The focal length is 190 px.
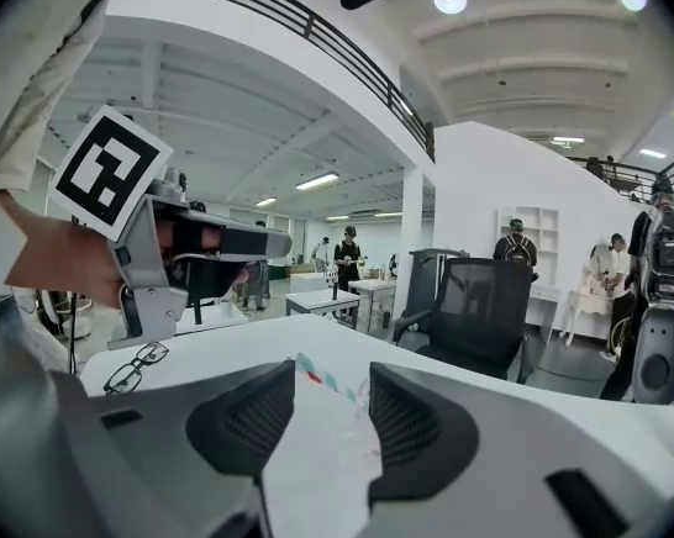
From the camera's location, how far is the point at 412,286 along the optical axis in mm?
2457

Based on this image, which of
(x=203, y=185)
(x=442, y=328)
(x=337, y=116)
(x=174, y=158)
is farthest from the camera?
(x=203, y=185)

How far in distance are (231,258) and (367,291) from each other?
2.684 metres

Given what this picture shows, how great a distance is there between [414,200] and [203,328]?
3.198 metres

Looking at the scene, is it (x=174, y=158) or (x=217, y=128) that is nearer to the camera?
(x=217, y=128)

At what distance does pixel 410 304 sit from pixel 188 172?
5263 mm

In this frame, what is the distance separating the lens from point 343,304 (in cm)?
191.9

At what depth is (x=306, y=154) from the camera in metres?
2.799

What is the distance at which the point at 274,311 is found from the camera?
3755mm

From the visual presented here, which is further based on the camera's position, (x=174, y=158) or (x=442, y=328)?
(x=174, y=158)

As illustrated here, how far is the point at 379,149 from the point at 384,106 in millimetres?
867

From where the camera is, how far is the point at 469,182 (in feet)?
9.569

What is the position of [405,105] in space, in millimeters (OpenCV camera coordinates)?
(1276, -3023, 2696)

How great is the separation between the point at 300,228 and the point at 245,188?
3.024 metres

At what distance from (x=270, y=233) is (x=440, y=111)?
264.78 inches

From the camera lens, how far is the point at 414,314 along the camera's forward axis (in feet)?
8.091

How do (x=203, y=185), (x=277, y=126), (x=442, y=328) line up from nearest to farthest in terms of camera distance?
(x=442, y=328)
(x=277, y=126)
(x=203, y=185)

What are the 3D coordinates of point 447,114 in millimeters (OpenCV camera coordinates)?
(3414, -4771, 4290)

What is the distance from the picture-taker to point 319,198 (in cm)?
567.6

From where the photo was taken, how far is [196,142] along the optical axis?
7.569ft

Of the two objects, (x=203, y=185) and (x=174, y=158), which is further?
(x=203, y=185)

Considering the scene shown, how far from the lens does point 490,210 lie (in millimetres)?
2687

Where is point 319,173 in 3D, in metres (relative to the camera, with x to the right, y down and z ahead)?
(-0.391, -2.137, 3.888)
